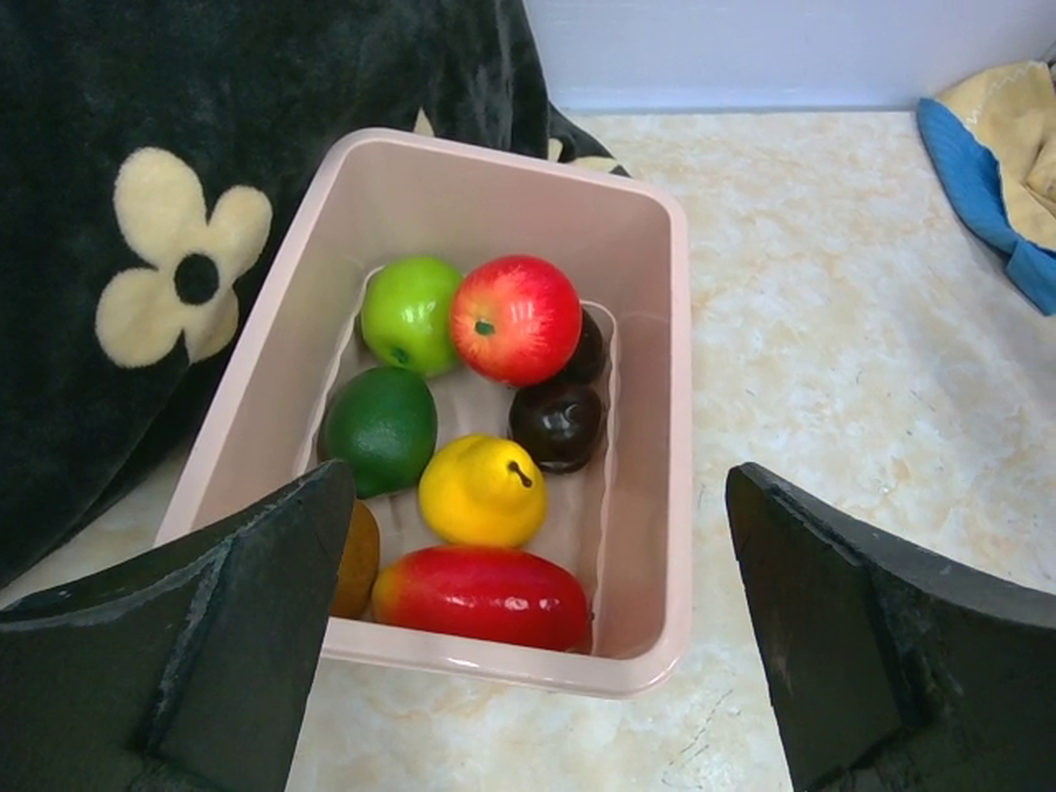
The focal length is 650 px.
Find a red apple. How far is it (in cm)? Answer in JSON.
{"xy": [515, 306], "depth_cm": 36.2}
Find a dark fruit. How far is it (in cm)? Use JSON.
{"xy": [555, 416], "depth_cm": 40.0}
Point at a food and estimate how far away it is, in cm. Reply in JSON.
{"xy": [504, 594], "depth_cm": 32.4}
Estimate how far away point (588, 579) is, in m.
0.38
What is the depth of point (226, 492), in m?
0.28
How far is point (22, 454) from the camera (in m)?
0.28
